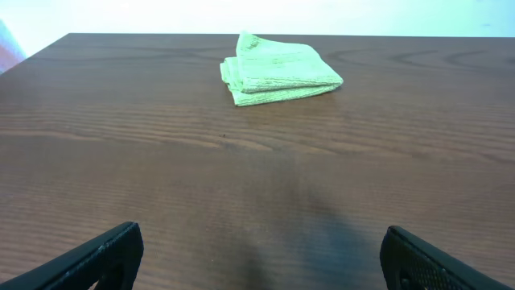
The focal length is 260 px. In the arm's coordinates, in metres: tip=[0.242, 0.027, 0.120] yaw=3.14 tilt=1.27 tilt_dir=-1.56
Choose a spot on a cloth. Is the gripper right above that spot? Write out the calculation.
Cloth: at (276, 72)
Where the gripper would land: below the picture
Offset right in the picture ≈ 0.020 m
Offset up in the picture ≈ 0.297 m
Picture right, in the arm's axes = (cos(yaw), sin(yaw)) = (cos(3.14), sin(3.14)) = (-1.000, 0.002)
Picture up, in the arm's axes = (-sin(yaw), cos(yaw)) = (-0.002, -1.000)
Move = offset right × picture right + offset up × picture up = 0.020 × (-1.000, 0.002) + 0.297 × (-0.002, -1.000) = (-0.021, -0.297) m
New position = tip + move = (0.242, 0.027) + (-0.021, -0.297) = (0.221, -0.270) m
Distance to move = √((-0.021)² + (-0.297)²) = 0.298 m
Lined up (within 0.02 m)? 0.298 ≥ 0.02, so no
